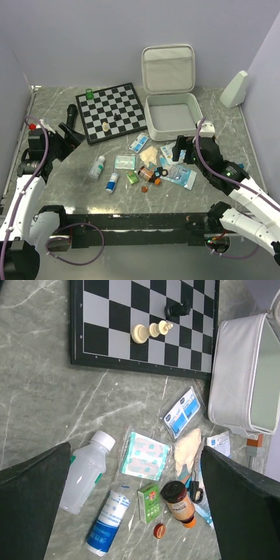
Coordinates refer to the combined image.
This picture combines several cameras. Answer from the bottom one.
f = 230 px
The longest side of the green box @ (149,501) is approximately 6 centimeters.
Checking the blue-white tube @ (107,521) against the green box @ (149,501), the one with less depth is the blue-white tube.
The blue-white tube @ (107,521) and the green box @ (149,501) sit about 9 centimeters from each other.
